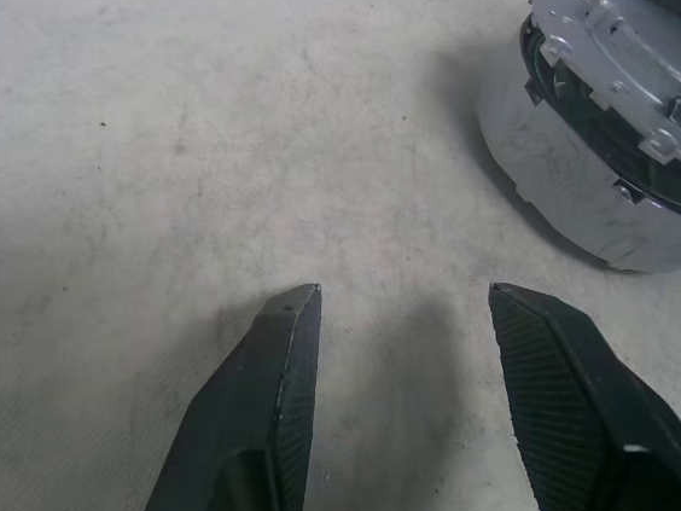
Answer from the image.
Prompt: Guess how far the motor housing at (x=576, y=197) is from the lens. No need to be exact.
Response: 0.13 m

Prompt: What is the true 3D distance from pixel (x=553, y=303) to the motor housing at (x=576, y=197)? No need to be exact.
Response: 0.05 m

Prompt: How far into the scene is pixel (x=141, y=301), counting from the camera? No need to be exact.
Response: 0.10 m

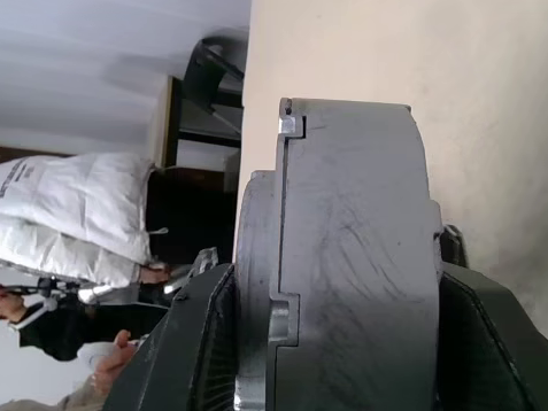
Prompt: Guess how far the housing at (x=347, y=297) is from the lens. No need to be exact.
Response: 0.07 m

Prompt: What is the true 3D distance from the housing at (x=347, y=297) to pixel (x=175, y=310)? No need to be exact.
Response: 0.03 m

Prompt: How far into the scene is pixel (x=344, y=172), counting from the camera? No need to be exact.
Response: 0.08 m

